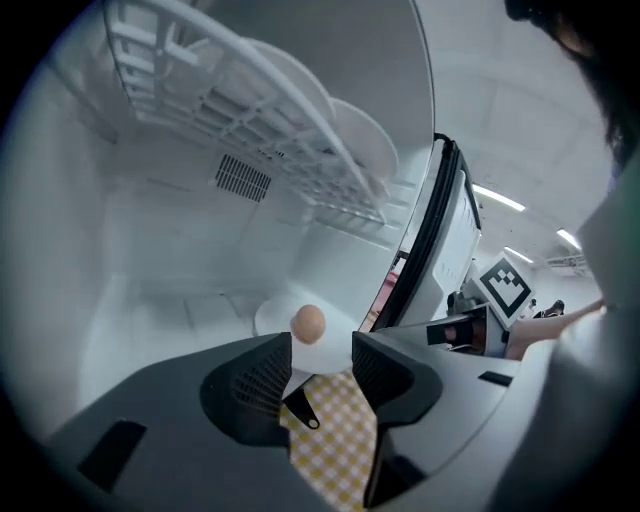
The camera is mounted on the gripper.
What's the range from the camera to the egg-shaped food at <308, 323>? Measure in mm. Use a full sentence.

The egg-shaped food at <308, 323> appears at a camera distance of 185 millimeters.

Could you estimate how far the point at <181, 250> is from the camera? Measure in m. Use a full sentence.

From the viewpoint of this photo, the point at <181, 250> is 0.164 meters away.

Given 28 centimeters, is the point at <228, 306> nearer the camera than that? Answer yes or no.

Yes

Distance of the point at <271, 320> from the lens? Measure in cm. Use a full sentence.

The point at <271, 320> is at a depth of 20.1 centimeters.

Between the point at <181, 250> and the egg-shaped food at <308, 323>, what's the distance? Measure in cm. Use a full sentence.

The Euclidean distance from the point at <181, 250> to the egg-shaped food at <308, 323> measures 20.1 centimeters.

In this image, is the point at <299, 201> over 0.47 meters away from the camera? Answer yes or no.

No

